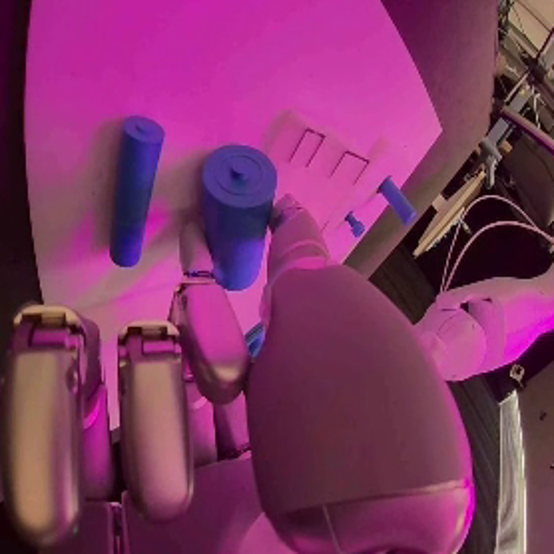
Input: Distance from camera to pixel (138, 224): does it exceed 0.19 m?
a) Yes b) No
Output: b) No
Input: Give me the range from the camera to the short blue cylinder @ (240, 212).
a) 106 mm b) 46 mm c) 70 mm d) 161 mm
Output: a) 106 mm
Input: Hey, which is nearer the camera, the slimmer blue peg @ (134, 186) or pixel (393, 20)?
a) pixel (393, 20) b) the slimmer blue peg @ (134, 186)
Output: b) the slimmer blue peg @ (134, 186)
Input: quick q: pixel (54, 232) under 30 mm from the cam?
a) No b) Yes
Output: a) No
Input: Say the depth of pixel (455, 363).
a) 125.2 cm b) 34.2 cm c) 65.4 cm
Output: b) 34.2 cm
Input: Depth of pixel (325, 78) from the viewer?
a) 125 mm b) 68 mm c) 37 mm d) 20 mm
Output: a) 125 mm
